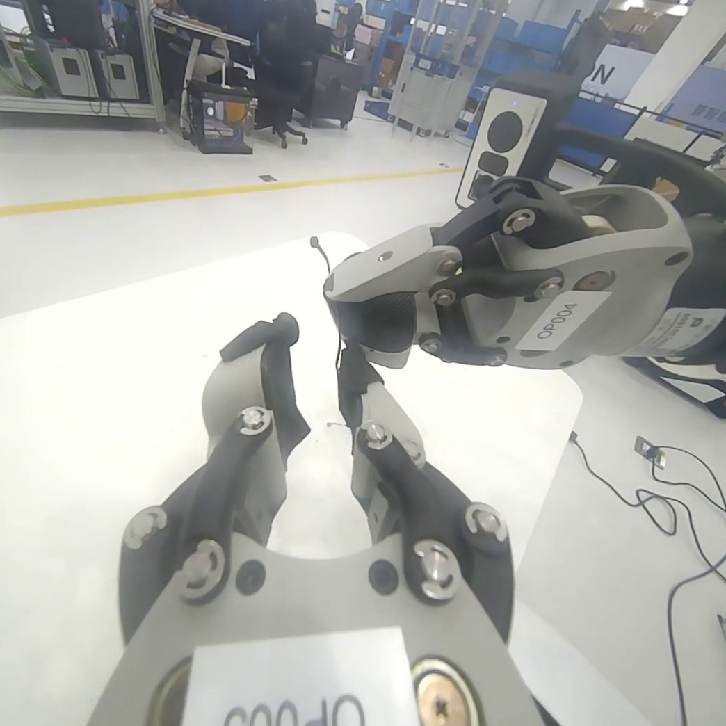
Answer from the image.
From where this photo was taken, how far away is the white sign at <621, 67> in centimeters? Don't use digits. Four hundred thirty-one centimetres
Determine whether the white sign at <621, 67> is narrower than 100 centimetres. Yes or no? Yes
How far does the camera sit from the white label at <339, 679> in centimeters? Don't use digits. Five centimetres
